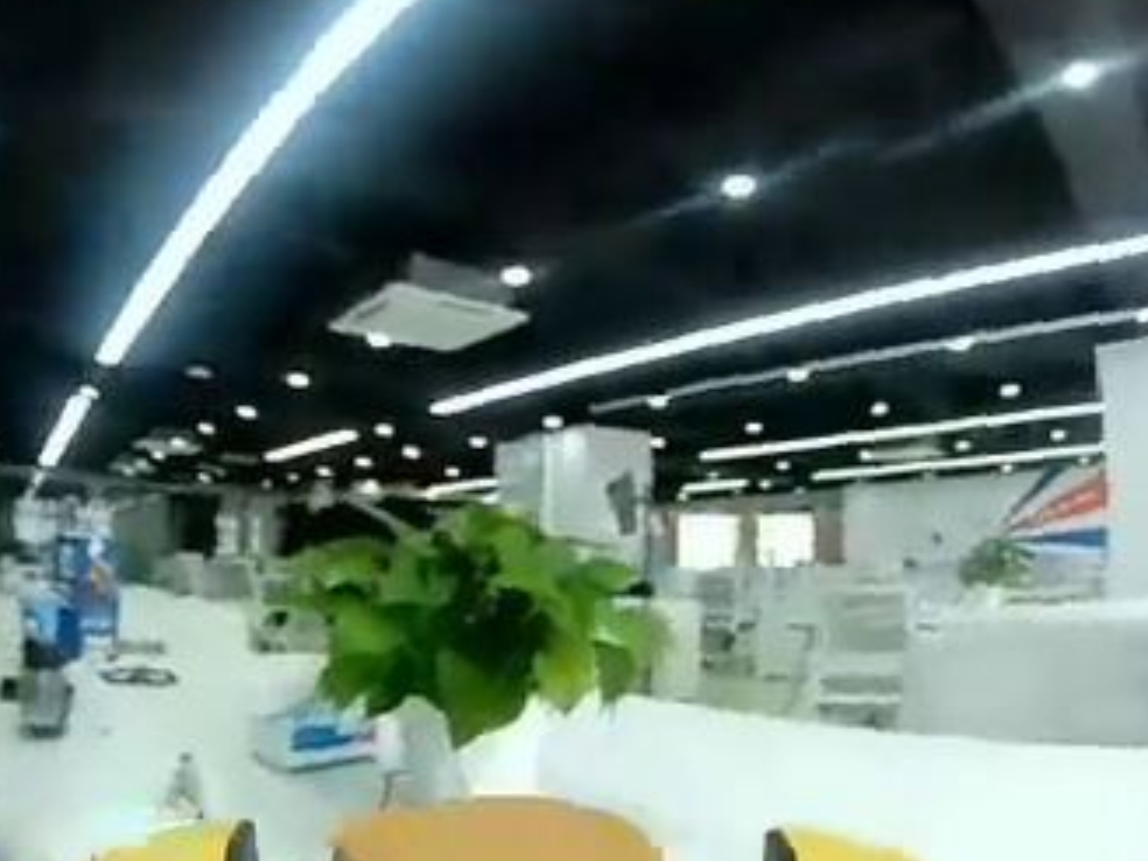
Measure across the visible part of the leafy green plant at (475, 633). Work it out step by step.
True size ≈ 21.1 cm
Edge pixels: (441, 515), (503, 726)
Size in the image = √((503 - 441)² + (726 - 515)²) = 220 px
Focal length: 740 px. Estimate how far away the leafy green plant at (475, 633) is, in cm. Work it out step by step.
Distance from the camera = focal length × true size / size in the image = 740 × 21.1 / 220 = 71.0 cm
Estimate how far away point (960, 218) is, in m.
3.056
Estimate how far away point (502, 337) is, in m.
4.986
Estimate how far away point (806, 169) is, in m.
2.940
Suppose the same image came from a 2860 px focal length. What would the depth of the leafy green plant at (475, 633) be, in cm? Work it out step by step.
Distance from the camera = focal length × true size / size in the image = 2860 × 21.1 / 220 = 274.3 cm
